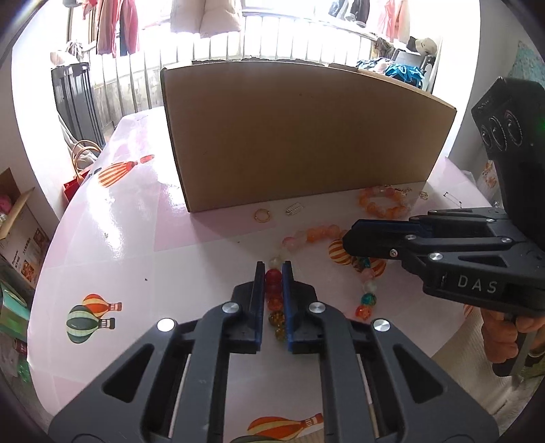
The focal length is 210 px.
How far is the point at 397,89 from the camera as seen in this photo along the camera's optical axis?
121mm

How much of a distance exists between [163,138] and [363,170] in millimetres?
282

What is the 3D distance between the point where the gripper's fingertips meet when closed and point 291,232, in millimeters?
37

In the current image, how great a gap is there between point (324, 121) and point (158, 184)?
0.553 ft

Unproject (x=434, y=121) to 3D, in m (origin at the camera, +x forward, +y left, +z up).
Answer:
(0.154, -0.168, 0.101)

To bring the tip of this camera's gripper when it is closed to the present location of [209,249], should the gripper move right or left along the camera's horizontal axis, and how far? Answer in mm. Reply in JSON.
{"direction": "left", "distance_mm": 45}

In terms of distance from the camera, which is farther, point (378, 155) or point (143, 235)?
point (378, 155)

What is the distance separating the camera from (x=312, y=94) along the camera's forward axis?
0.117 m

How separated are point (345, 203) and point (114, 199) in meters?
0.235

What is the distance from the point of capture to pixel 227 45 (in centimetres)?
131.6

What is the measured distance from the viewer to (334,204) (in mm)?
183

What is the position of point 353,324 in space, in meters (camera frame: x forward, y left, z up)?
(0.073, -0.032, -0.043)

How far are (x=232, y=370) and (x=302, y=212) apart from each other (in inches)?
5.08

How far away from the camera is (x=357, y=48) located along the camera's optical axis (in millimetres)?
1512

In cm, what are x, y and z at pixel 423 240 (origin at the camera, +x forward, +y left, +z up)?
(8.9, -7.8, -1.2)

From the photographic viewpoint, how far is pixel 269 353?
9.5 centimetres

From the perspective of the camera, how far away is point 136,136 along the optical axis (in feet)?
0.939

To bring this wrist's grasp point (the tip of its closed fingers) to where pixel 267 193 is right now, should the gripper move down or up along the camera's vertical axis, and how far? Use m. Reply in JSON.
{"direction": "up", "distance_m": 0.055}

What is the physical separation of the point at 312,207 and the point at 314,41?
2104mm

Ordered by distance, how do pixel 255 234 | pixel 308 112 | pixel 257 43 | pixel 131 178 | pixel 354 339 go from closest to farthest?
pixel 354 339 < pixel 308 112 < pixel 255 234 < pixel 131 178 < pixel 257 43

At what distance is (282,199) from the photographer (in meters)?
0.183

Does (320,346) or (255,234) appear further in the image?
(255,234)

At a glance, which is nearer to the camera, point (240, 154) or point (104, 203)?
point (240, 154)

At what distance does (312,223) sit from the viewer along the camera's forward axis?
165 mm

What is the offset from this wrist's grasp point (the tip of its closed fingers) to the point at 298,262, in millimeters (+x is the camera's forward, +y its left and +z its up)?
(8, -17, 4)

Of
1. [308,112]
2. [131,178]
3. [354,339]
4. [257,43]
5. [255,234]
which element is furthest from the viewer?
[257,43]

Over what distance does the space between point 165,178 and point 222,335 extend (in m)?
0.187
